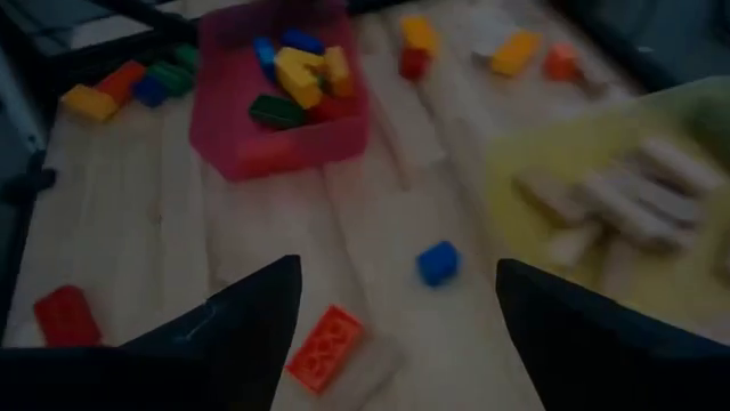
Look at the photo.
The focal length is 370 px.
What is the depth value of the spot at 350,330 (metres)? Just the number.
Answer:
0.301
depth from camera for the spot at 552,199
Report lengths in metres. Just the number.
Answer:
0.341
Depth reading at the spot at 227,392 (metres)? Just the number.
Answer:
0.064
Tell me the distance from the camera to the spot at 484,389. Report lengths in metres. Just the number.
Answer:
0.287
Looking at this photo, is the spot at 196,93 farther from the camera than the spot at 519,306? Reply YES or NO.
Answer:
YES
